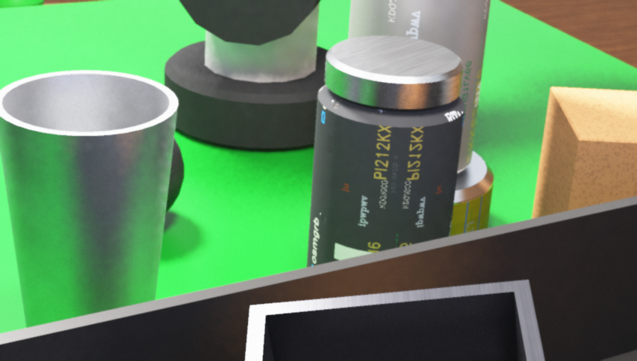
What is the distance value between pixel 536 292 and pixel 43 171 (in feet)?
0.639

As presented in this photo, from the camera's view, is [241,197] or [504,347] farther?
[241,197]

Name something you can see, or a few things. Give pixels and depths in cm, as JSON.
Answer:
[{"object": "cup", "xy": [86, 189], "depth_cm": 44.8}]

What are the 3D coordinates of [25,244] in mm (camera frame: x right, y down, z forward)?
(-109, 24, 468)

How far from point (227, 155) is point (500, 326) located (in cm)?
34.5

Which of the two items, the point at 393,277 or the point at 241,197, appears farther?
the point at 241,197

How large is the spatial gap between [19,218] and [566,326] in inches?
8.69

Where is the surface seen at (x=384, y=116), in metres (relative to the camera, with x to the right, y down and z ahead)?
(0.027, -0.026, 0.510)

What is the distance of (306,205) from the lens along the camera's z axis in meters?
0.657

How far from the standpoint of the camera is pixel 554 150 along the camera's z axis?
0.608 meters

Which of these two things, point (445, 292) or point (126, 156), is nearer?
point (445, 292)

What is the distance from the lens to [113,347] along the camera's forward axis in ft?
1.313

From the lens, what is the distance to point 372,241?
0.530 meters

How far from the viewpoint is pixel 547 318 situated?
50.1 centimetres

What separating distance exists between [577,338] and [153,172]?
18.8cm

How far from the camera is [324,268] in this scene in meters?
0.435

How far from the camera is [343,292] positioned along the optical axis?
1.445 ft

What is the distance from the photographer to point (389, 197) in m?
0.521
